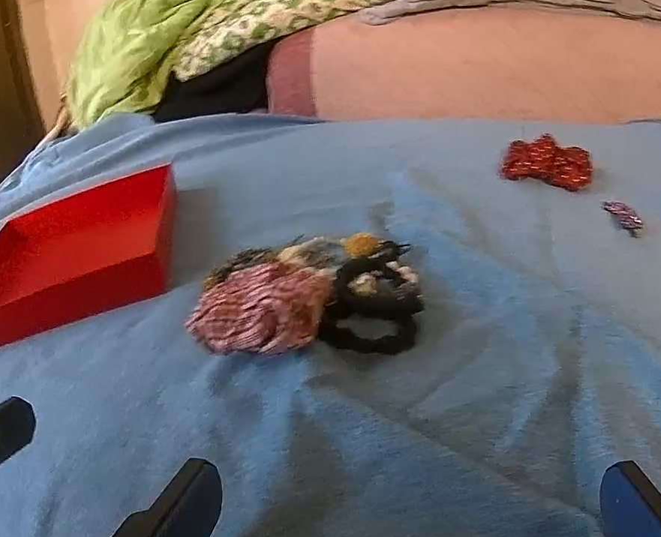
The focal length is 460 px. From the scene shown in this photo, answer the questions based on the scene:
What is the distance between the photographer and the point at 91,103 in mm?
816

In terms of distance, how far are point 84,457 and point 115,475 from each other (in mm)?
30

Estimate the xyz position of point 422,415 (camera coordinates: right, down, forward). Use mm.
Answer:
(42, 68, 204)

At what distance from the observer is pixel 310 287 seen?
0.774ft

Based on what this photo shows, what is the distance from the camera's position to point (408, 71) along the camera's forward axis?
2.267ft

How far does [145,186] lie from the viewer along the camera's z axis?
527 millimetres

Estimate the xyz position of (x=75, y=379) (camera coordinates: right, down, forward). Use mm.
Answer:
(-174, 67, 270)

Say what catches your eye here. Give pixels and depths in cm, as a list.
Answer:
- plaid scrunchie (262, 308): 21.9 cm
- black scrunchie (375, 323): 26.2 cm
- red tray (67, 256): 43.4 cm
- red scrunchie (548, 162): 39.7 cm
- clip (624, 214): 33.2 cm

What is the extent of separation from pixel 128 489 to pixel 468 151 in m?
0.478

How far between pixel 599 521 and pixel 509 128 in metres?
0.559

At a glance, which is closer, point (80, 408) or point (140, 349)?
point (80, 408)

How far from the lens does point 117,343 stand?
295 mm

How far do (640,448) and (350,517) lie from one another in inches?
5.18

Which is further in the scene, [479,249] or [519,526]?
[479,249]

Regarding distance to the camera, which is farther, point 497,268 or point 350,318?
point 497,268

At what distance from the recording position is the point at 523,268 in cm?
29.6

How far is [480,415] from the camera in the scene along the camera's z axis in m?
0.195

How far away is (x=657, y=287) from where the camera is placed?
0.830ft
